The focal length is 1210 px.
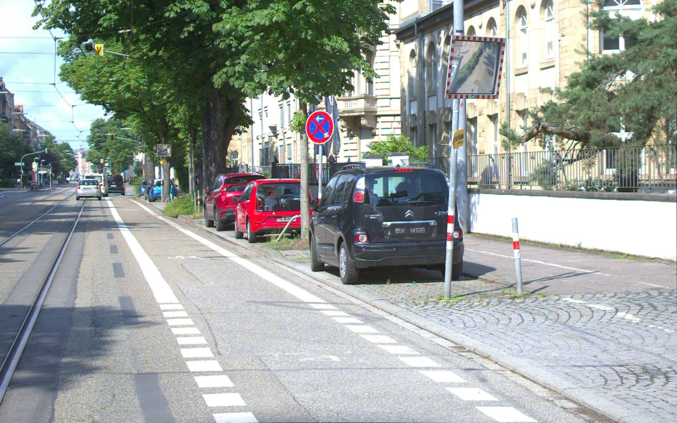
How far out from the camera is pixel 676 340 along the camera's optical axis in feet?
38.2

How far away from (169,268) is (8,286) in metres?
3.76

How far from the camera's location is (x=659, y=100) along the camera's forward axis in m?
30.1

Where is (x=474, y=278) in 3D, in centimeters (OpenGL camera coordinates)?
(204, -104, -1775)

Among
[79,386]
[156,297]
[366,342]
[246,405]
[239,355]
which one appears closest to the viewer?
[246,405]

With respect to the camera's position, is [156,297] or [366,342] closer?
[366,342]

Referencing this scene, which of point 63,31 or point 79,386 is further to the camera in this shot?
point 63,31

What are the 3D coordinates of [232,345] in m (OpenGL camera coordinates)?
(-0.96, -1.27, -11.16)

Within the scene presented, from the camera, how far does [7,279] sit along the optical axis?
18.1 meters

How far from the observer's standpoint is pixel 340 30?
23.7 meters

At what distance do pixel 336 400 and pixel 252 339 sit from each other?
3.21 metres

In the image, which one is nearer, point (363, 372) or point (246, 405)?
point (246, 405)

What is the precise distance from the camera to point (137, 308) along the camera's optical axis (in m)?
14.3

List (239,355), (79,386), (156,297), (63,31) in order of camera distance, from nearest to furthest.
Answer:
(79,386)
(239,355)
(156,297)
(63,31)

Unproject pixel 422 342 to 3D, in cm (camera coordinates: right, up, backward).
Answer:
(85, -133, -1191)

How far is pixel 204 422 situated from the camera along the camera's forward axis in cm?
779

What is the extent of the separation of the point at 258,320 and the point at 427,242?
13.7 feet

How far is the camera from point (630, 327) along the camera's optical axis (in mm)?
12480

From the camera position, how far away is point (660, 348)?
1124cm

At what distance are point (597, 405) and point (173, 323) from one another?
17.9 ft

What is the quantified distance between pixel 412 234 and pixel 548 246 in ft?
23.4

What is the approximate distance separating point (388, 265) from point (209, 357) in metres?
6.49

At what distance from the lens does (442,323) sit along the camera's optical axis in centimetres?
1321
